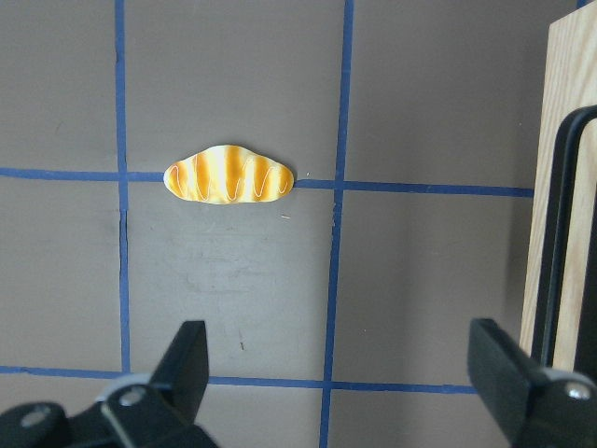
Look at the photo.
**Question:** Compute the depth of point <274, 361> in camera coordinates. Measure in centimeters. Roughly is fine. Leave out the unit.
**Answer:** 51

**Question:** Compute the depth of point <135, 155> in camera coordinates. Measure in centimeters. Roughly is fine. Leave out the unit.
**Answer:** 47

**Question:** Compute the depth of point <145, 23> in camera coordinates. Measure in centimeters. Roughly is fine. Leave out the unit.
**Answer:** 45

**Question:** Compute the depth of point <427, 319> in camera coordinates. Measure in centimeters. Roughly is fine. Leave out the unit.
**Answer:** 50

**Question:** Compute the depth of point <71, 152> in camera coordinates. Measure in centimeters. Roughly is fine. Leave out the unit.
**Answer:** 47

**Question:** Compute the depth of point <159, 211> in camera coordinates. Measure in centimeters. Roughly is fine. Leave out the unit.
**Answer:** 48

